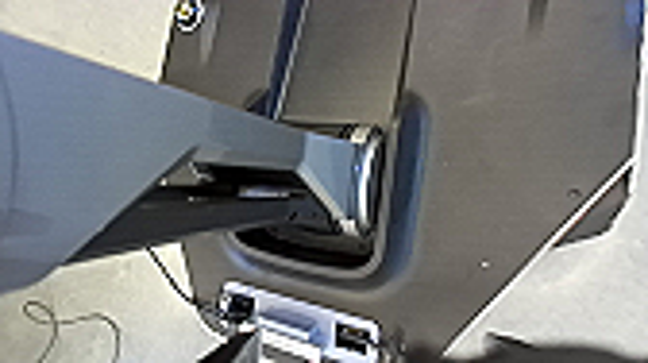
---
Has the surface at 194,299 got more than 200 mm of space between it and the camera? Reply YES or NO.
YES
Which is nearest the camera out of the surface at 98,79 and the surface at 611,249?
The surface at 98,79
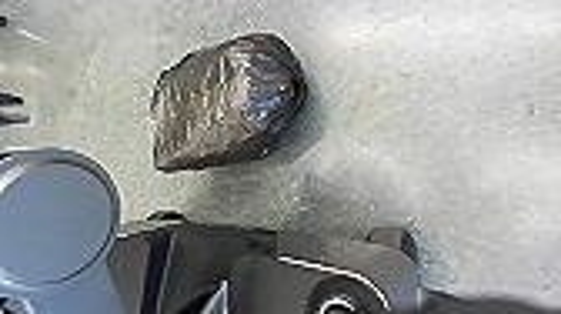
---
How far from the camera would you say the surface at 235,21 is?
Approx. 814 mm
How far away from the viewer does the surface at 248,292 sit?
Approx. 422 mm
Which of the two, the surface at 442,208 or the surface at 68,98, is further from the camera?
The surface at 68,98
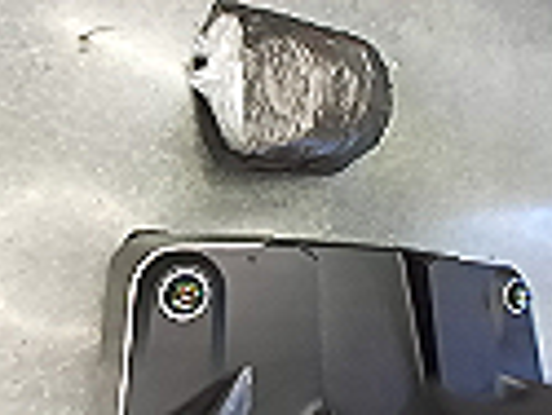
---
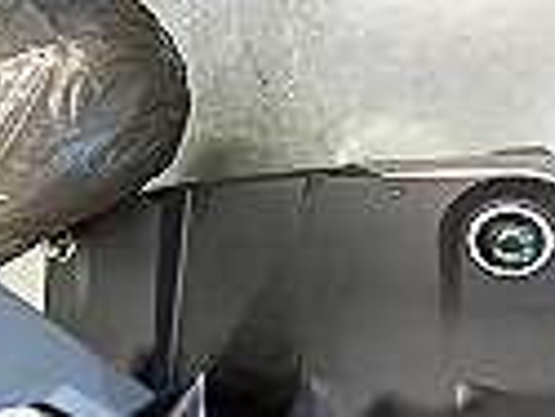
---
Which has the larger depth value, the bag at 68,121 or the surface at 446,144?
The surface at 446,144
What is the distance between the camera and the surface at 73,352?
Approx. 277 mm
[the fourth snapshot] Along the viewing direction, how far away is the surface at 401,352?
Approx. 333 mm
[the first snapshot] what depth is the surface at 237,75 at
Approx. 518 mm
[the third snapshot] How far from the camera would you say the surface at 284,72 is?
Approx. 623 mm
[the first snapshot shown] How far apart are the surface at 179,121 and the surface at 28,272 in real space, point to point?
Approx. 78 mm
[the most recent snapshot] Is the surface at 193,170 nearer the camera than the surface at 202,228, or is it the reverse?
The surface at 202,228
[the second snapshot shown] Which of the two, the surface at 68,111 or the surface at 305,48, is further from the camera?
The surface at 68,111
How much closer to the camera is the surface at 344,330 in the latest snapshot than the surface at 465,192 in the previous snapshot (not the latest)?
687 mm
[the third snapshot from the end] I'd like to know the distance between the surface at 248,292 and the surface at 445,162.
Approx. 413 mm
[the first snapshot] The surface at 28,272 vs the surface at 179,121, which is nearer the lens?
The surface at 28,272
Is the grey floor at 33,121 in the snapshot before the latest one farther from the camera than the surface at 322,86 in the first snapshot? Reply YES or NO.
YES
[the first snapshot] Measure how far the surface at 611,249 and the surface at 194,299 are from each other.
Approx. 659 mm
